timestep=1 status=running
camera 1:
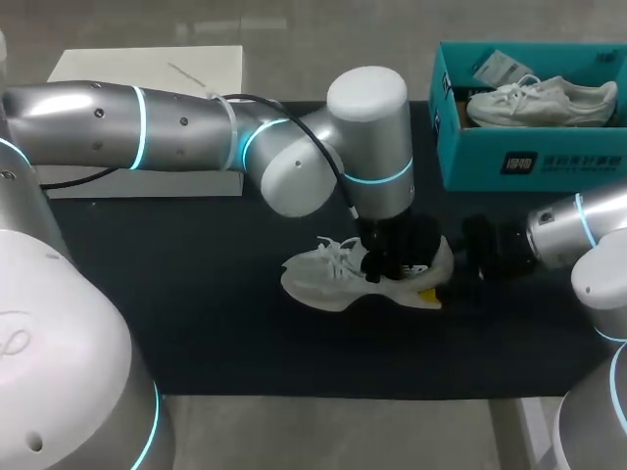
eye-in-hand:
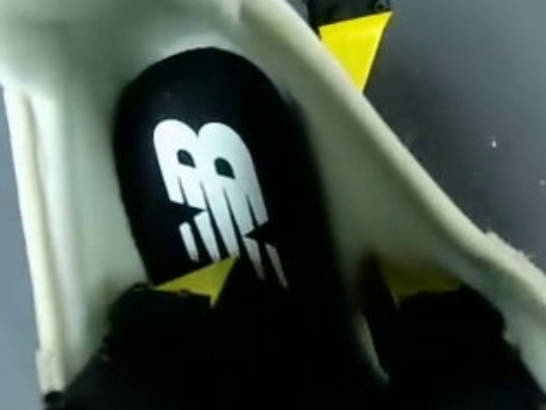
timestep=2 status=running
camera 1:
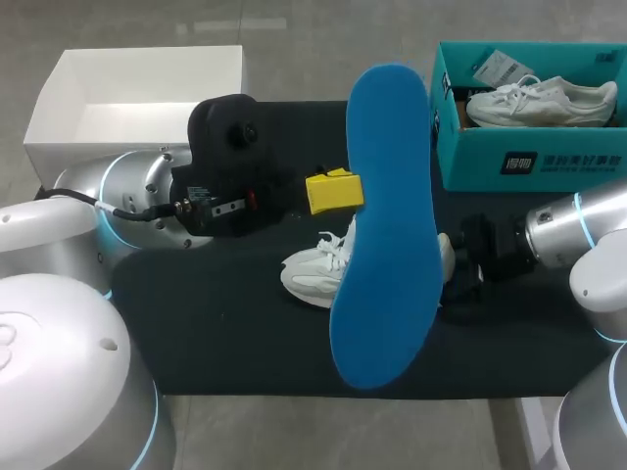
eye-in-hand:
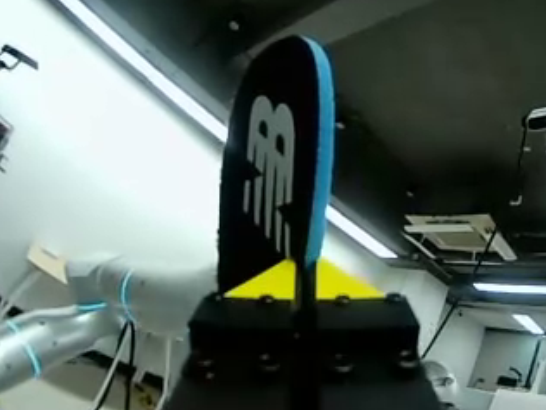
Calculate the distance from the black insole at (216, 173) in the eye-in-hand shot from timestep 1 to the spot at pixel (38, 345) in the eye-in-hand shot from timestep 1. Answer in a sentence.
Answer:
They're about 6.2 inches apart.
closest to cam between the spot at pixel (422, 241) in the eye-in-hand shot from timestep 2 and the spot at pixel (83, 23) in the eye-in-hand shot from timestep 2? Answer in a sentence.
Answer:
The closer one is the spot at pixel (83, 23) in the eye-in-hand shot from timestep 2.
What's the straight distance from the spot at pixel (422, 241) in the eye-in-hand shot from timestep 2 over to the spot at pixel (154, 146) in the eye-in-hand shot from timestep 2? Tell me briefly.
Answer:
Roughly 126.4 inches.
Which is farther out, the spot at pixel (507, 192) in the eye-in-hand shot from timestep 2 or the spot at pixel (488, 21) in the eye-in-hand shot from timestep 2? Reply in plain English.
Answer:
Probably the spot at pixel (507, 192) in the eye-in-hand shot from timestep 2.
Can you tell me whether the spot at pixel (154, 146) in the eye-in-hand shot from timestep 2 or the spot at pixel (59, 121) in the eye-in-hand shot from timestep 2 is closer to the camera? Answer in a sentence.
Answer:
The spot at pixel (59, 121) in the eye-in-hand shot from timestep 2 is closer to the camera.
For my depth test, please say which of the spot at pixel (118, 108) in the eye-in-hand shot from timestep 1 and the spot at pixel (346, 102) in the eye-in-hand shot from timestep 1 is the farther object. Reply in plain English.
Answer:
The spot at pixel (118, 108) in the eye-in-hand shot from timestep 1, by depth.
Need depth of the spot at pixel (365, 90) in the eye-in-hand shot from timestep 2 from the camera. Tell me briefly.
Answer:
Looks like 119.7 inches.
